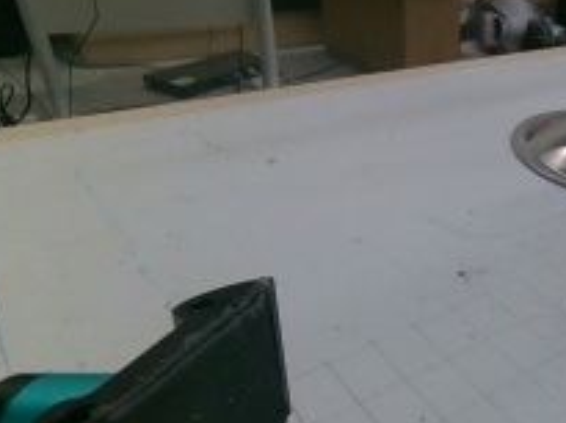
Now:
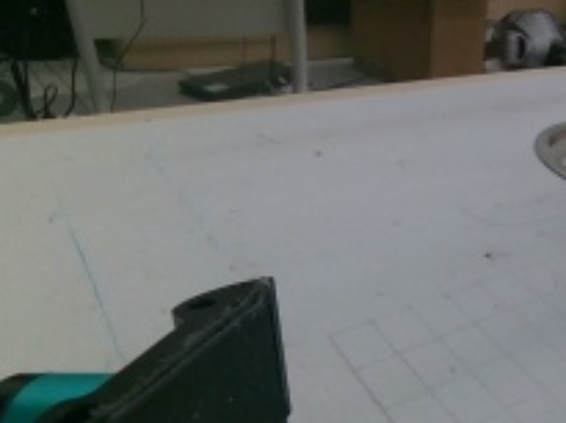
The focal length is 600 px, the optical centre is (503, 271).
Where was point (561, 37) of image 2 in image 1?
[538, 16]
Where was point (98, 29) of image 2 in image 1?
[49, 24]
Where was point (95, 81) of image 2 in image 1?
[52, 79]
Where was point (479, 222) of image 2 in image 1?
[451, 234]
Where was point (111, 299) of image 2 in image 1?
[20, 354]
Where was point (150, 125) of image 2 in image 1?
[82, 137]
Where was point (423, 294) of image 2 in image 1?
[389, 325]
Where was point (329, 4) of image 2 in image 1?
out of view
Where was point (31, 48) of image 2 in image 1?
out of view
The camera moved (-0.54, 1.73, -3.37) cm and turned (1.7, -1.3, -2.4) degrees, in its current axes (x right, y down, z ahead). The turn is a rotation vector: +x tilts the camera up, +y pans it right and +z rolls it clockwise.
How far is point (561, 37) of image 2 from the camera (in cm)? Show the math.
In image 1: (538, 16)
Lens distortion: small
With the camera's turn undone = (538, 16) rotated by (-1.7, 1.3, 2.4) degrees = (561, 38)
Shift in y = 38 - 37 = 1 px, too small to triangulate
Estimated depth ~ 246.2 cm
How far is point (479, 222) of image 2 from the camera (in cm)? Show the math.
In image 1: (451, 234)
Lens distortion: small
With the camera's turn undone = (451, 234) rotated by (-1.7, 1.3, 2.4) degrees = (466, 250)
Shift in y = 250 - 222 = 28 px
Pixels from centre = 250 - 271 = -21 px
Depth = (focal length * move down - pixels from centre * move ahead) / shift = (600 * 1.73 - (-21) * (-3.37)) / 28 = (1038 - 70.77) / 28 = 967.23 / 28 = 34.5 cm
